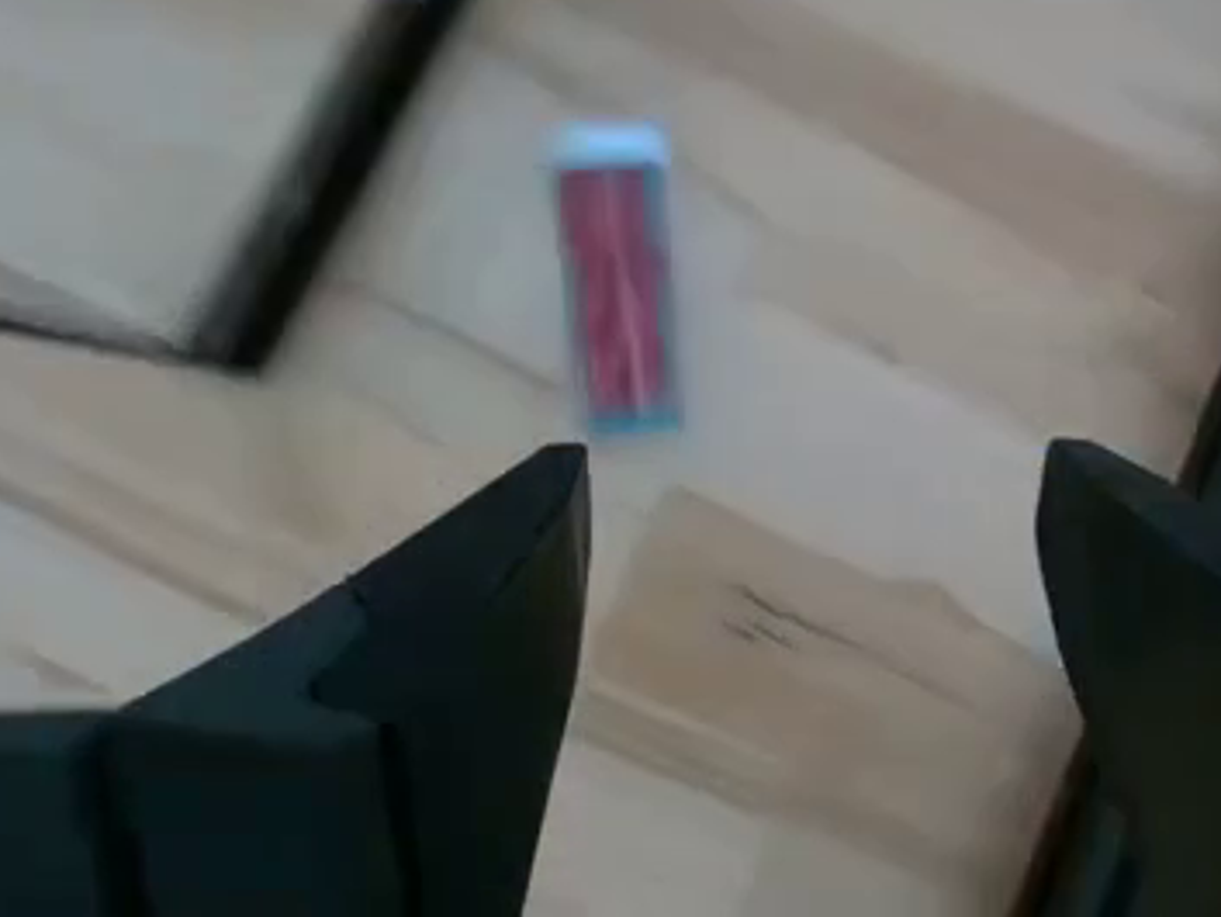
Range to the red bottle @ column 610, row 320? roughly 24.0cm
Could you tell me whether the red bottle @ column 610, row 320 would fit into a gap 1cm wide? no
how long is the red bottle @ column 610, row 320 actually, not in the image roughly 6.7cm
